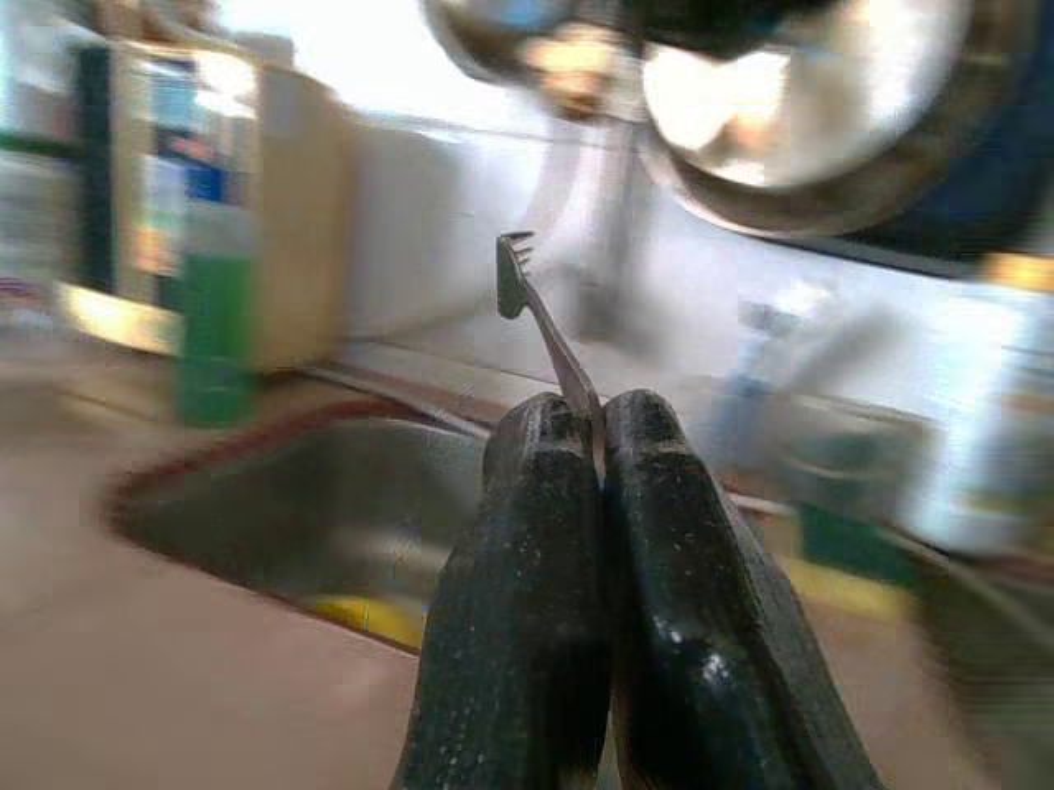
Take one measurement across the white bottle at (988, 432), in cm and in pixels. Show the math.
Actual span ≈ 21.9 cm
Endpoints: (967, 554), (1020, 256)
Span in the image = sqrt((1020 - 967)^2 + (554 - 256)^2) = 303 px
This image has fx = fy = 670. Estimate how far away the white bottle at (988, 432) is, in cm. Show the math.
Distance = focal length * actual span / span in the image = 670 * 21.9 / 303 = 48.4 cm
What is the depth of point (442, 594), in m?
0.065
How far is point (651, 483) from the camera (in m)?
0.071
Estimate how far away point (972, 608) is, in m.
0.480
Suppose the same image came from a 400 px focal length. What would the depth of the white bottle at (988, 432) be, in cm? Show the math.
Distance = focal length * actual span / span in the image = 400 * 21.9 / 303 = 28.9 cm
